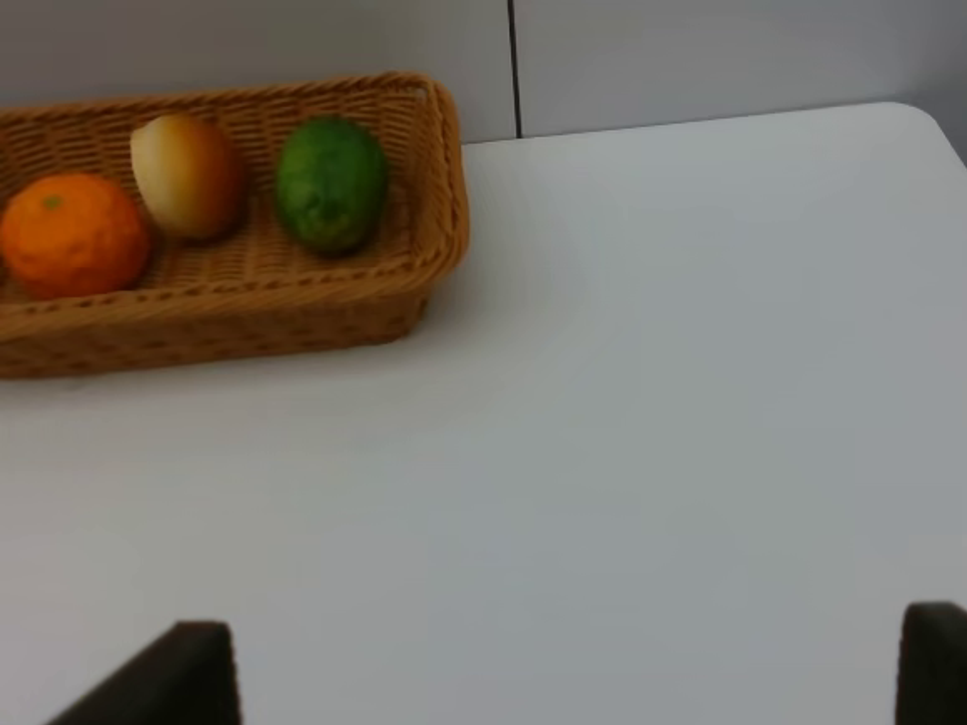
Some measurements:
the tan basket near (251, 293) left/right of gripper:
left
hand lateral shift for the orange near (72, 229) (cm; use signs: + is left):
+21.9
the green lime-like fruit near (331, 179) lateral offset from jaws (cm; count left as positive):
+10.0
